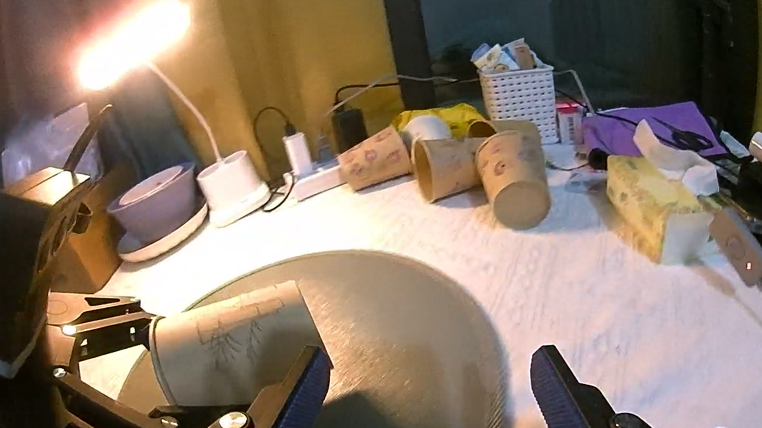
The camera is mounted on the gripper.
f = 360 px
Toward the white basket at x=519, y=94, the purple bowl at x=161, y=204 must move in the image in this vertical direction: up.
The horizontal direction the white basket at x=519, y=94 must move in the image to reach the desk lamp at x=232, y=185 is left.
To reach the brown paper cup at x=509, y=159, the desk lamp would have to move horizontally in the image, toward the right.
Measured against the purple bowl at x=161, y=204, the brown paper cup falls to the right in the image.
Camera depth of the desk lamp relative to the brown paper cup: farther.
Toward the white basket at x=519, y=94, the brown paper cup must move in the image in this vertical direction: up.
